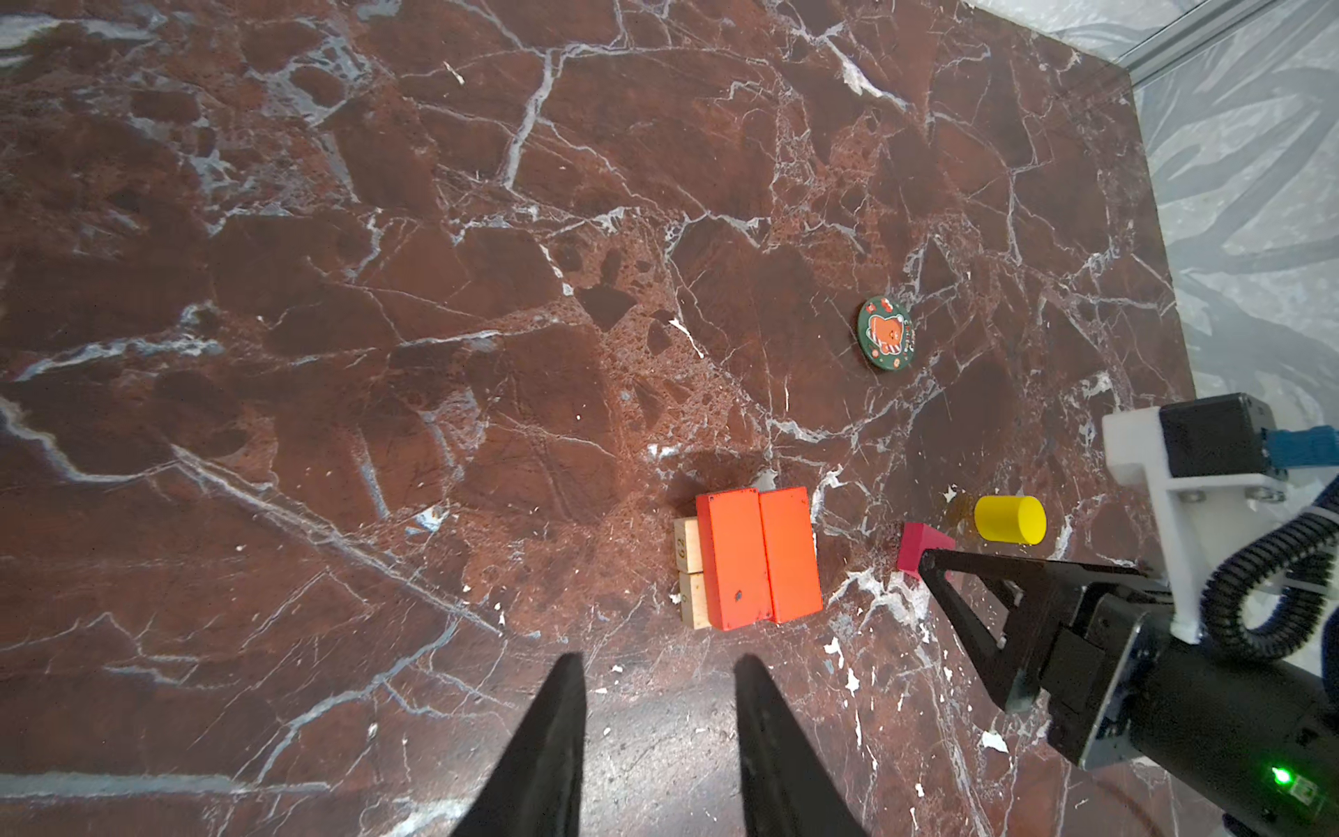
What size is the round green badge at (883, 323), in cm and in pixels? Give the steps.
Real size ≈ 4.8 cm
Edge pixels: (878, 297), (892, 370)
Size in the image = √((892 - 878)² + (370 - 297)²) = 74 px
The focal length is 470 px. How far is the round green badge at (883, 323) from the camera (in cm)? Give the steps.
Distance from the camera = focal length × real size / size in the image = 470 × 4.8 / 74 = 30.5 cm
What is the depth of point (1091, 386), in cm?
42.3
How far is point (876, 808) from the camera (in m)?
0.277
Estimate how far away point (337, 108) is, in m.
0.211
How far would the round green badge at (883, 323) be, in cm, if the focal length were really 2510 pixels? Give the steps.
Distance from the camera = focal length × real size / size in the image = 2510 × 4.8 / 74 = 162.8 cm
